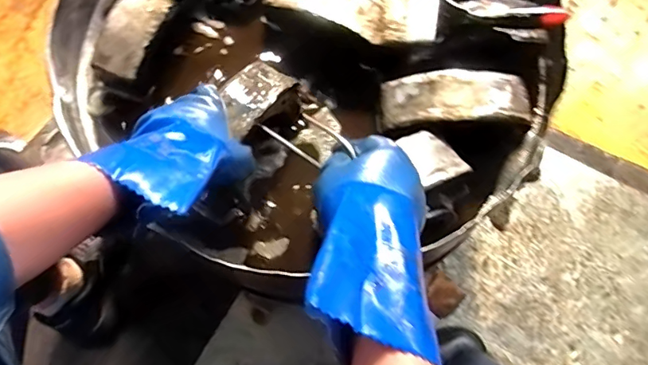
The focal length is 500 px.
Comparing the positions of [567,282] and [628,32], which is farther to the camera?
[628,32]

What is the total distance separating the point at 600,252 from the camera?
0.86m

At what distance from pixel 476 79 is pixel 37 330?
76.9cm

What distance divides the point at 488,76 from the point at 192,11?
1.225 feet

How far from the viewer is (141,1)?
1.910ft

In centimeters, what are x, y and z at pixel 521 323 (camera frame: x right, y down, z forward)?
(32.8, 23.4, 82.2)

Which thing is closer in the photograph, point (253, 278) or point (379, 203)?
point (379, 203)

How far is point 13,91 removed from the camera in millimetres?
1036

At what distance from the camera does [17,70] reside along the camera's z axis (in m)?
1.05

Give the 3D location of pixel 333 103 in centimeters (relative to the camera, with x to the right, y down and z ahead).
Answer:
(1.1, -9.7, 60.4)

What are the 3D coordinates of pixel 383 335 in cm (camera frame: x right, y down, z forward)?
(3.6, 9.3, 30.1)

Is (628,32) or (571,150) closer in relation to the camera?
(571,150)

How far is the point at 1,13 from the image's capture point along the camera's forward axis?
3.634 ft

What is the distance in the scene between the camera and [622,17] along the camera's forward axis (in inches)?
43.01

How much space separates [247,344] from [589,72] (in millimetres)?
877

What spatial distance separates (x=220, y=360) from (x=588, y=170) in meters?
0.73

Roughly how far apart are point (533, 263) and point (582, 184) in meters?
0.18

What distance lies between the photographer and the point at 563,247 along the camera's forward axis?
86.4cm

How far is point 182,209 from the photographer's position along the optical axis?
365 mm

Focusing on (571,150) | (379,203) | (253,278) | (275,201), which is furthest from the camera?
(571,150)

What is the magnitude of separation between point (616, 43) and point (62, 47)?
1.07 meters

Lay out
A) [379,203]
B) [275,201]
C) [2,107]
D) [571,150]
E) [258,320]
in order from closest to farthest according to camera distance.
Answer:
[379,203], [275,201], [258,320], [571,150], [2,107]

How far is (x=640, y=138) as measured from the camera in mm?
984
